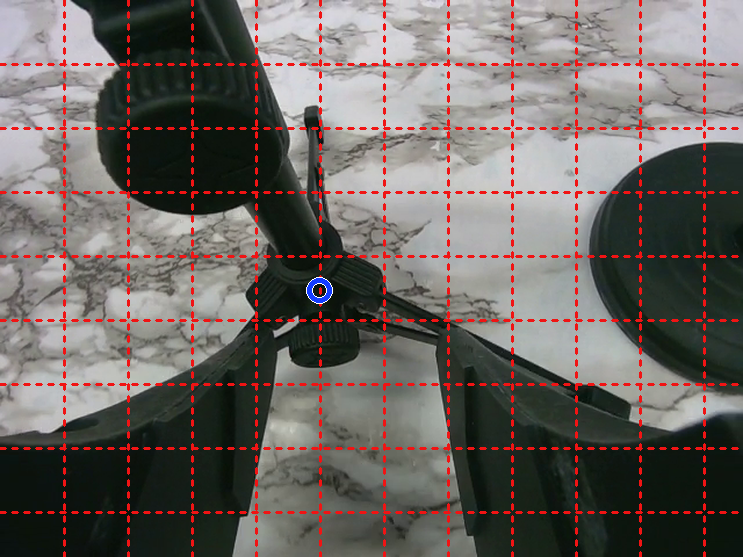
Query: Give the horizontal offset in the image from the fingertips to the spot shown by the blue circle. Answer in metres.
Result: left by 0.010 meters
